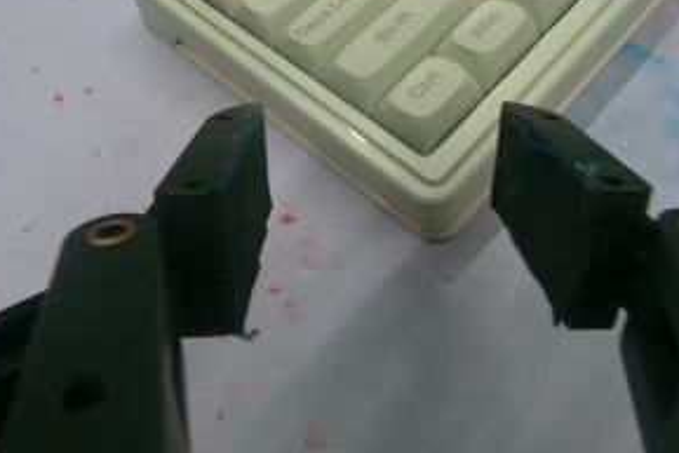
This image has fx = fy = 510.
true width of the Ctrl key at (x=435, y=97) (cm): 2
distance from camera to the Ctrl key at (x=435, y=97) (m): 0.12
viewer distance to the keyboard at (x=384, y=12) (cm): 14
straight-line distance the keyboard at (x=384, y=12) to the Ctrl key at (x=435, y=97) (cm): 3
